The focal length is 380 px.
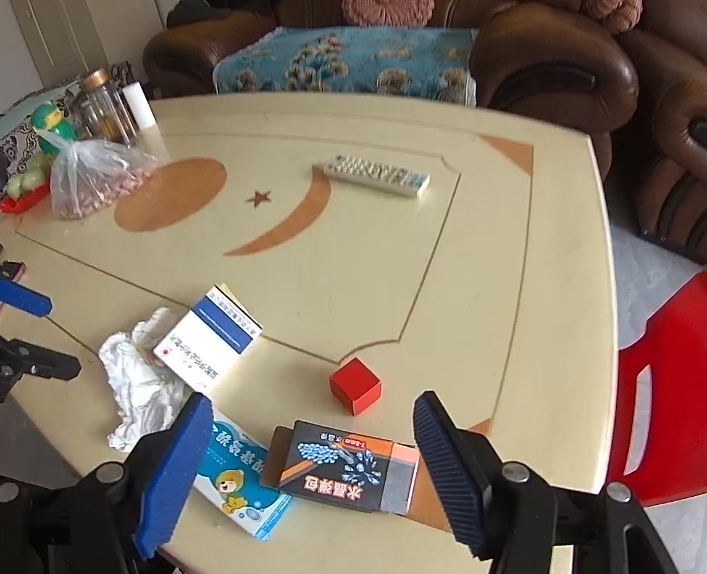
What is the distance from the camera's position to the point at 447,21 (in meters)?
1.18

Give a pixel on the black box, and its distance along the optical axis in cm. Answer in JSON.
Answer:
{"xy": [347, 466], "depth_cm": 23.6}

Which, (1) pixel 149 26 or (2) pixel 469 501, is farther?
(1) pixel 149 26

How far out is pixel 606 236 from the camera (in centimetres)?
40.9

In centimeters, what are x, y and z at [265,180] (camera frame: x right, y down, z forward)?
(-12.7, -15.7, 53.3)

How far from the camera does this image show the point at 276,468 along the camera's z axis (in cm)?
24.7

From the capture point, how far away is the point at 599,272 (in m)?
0.37

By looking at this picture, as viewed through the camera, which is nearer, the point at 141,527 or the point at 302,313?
the point at 141,527

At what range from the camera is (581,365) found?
1.007 feet

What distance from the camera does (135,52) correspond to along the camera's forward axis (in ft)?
6.52

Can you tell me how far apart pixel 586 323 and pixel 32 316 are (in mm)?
708

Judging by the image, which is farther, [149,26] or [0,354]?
[149,26]

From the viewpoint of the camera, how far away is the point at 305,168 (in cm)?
54.2

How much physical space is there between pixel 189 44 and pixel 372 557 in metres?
1.66

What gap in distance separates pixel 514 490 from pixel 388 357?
0.27 m

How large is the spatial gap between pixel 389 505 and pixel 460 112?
0.64 metres

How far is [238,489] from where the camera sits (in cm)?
24.2

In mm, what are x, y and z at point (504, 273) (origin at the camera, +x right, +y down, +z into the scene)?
(162, -15, 383)
